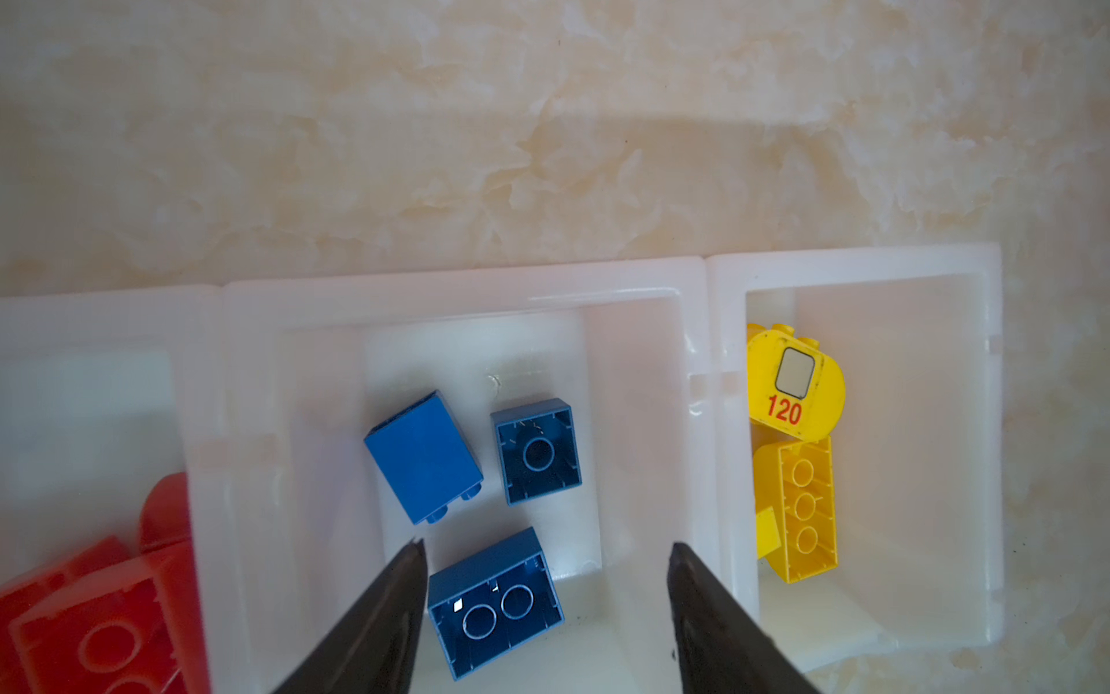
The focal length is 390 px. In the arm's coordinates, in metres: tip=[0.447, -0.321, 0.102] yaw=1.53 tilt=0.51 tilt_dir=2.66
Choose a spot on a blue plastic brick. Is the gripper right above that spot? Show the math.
Blue plastic brick: pixel (496, 603)
Going straight down, the gripper lands at: (505, 473)
Gap right in the image: about -0.004 m
Gap up in the image: about -0.049 m
Image right, in the arm's axes = (cos(yaw), sin(yaw)) = (cos(1.53), sin(1.53)) = (0.041, 0.999)
Image up, in the arm's axes = (-sin(yaw), cos(yaw)) = (-0.999, 0.041)
Move = gap right * image right + gap up * image up = -0.004 * (0.041, 0.999) + (-0.049) * (-0.999, 0.041) = (0.049, -0.006) m
New position = tip + move = (0.447, -0.321) + (0.049, -0.006) = (0.496, -0.327) m
Length of the move = sqrt(0.049^2 + (-0.006)^2) = 0.049 m
Lined up (within 0.02 m)? 0.049 >= 0.02, so no
